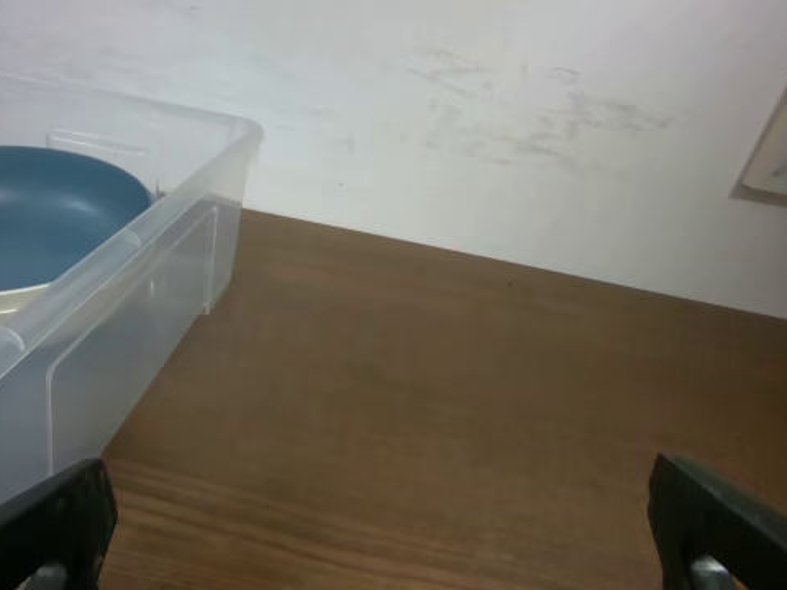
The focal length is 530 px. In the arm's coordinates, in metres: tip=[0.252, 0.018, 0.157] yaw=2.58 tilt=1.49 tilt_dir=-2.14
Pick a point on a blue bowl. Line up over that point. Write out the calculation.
Blue bowl: pixel (22, 205)
Where the gripper would land: below the image
Offset right in the image ≈ -0.268 m
Offset up in the image ≈ 0.339 m
Image right, in the arm's axes = (cos(yaw), sin(yaw)) = (cos(2.58), sin(2.58)) = (-0.846, 0.533)
Image up, in the arm's axes = (-sin(yaw), cos(yaw)) = (-0.533, -0.846)
Move = offset right · image right + offset up · image up = -0.268 · (-0.846, 0.533) + 0.339 · (-0.533, -0.846) = (0.046, -0.430) m
New position = tip + move = (0.252, 0.018) + (0.046, -0.430) = (0.298, -0.412) m
Distance to move = √(0.046² + (-0.430)²) = 0.432 m
Lined up already (within 0.02 m)? 0.432 ≥ 0.02, so no
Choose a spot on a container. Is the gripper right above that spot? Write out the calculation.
Container: pixel (43, 384)
Where the gripper would land: below the image
Offset right in the image ≈ -0.117 m
Offset up in the image ≈ 0.095 m
Image right, in the arm's axes = (cos(yaw), sin(yaw)) = (cos(2.58), sin(2.58)) = (-0.846, 0.533)
Image up, in the arm's axes = (-sin(yaw), cos(yaw)) = (-0.533, -0.846)
Move = offset right · image right + offset up · image up = -0.117 · (-0.846, 0.533) + 0.095 · (-0.533, -0.846) = (0.048, -0.143) m
New position = tip + move = (0.252, 0.018) + (0.048, -0.143) = (0.300, -0.125) m
Distance to move = √(0.048² + (-0.143)²) = 0.151 m
Lined up (within 0.02 m)? 0.151 ≥ 0.02, so no
